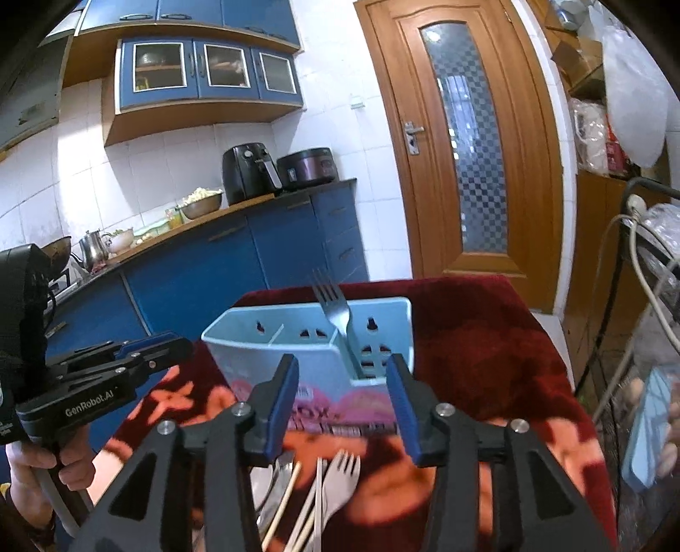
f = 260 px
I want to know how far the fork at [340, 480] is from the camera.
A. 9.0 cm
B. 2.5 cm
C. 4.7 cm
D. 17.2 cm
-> D
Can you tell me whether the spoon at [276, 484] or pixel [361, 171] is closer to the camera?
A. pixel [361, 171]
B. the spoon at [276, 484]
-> B
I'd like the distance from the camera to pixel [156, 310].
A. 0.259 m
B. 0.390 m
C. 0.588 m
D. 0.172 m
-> C
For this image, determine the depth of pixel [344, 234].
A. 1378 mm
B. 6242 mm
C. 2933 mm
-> A
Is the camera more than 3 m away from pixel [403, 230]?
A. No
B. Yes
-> A
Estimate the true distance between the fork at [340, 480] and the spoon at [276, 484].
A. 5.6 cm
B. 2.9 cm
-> A
